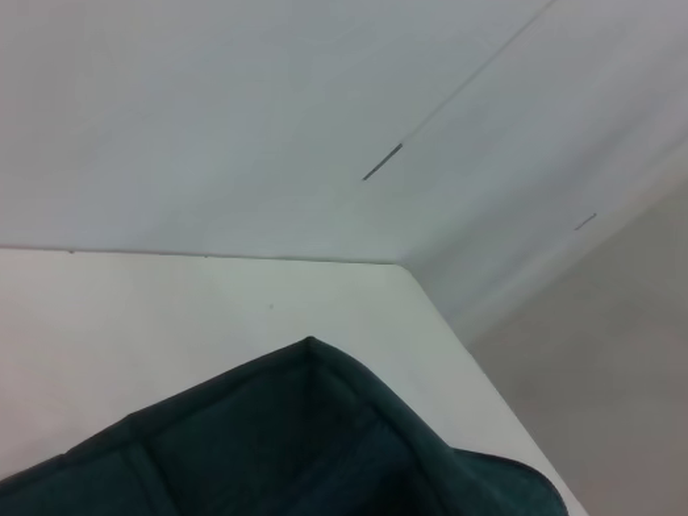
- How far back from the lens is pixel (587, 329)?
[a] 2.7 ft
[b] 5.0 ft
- b
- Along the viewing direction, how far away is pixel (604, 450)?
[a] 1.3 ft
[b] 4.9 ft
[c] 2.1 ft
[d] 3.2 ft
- b
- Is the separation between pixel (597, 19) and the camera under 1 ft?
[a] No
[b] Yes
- a
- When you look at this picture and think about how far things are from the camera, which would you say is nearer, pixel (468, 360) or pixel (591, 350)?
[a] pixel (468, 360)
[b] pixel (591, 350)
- a
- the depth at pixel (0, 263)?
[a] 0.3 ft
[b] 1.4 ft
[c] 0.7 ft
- b
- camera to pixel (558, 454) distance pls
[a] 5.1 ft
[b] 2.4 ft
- a
